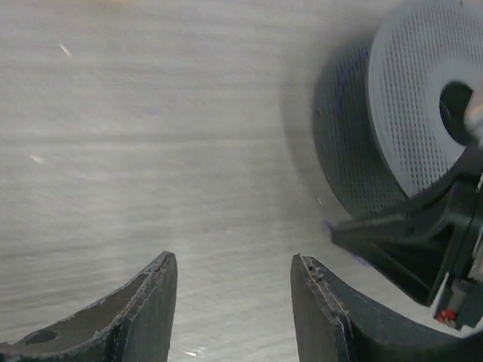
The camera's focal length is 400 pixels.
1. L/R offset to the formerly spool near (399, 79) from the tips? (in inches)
right: 4.3in
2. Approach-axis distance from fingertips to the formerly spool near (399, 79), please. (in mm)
163mm
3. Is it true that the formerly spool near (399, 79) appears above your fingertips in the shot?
yes
